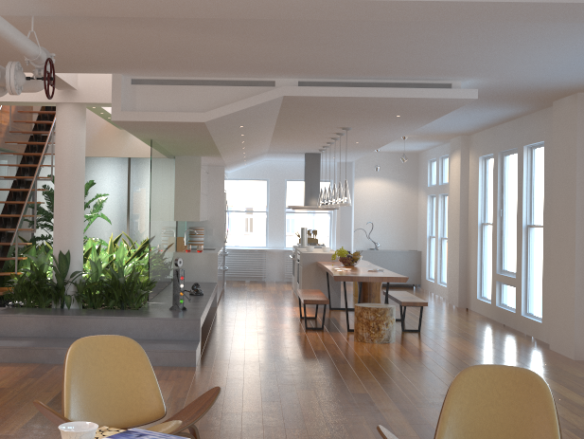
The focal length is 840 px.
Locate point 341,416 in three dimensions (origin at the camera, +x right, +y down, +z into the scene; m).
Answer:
(0.34, 1.39, 6.00)

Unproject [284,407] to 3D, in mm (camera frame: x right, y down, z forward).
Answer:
(-59, 1381, 6231)

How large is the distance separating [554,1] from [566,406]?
326 cm

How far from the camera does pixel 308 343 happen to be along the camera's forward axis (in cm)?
932

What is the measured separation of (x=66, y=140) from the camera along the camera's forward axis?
8.86 metres

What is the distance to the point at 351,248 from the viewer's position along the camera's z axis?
17588mm

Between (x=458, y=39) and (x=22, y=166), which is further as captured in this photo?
(x=22, y=166)

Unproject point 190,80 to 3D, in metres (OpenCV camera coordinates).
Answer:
(-0.97, -1.33, 7.96)

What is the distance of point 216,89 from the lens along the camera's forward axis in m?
7.93

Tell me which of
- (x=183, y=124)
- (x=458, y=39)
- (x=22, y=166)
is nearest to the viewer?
(x=458, y=39)

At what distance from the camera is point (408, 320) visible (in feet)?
38.0

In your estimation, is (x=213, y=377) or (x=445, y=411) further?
(x=213, y=377)

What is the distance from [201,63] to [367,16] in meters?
2.40

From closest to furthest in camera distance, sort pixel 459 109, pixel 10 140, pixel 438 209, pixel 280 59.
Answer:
pixel 280 59 → pixel 459 109 → pixel 10 140 → pixel 438 209

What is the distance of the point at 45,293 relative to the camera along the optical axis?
8.76 m

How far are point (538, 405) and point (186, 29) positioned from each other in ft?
11.4

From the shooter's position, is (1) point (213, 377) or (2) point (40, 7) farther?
(1) point (213, 377)

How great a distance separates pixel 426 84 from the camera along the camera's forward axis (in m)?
8.07

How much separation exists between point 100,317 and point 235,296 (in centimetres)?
617

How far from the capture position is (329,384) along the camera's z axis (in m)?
7.12

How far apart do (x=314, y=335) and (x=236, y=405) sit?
12.5ft

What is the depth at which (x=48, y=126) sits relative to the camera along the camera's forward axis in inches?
467

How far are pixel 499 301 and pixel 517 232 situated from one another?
1.30 metres
